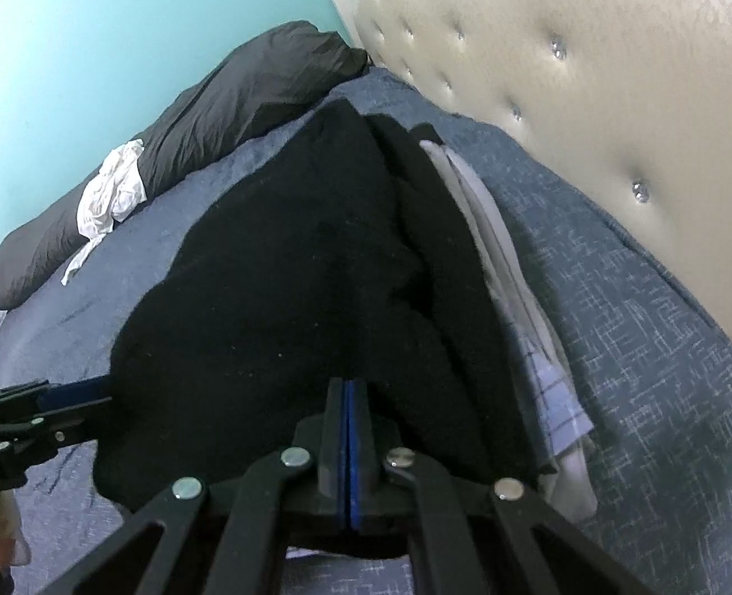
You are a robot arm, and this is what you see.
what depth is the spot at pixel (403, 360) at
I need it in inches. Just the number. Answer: 4.7
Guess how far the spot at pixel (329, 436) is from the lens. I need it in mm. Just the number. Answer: 83
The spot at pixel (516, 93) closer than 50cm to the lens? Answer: yep
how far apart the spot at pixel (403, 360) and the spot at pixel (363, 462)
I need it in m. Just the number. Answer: 0.050
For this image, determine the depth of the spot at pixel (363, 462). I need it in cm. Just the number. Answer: 7.4
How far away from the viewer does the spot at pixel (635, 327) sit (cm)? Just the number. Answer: 17.6
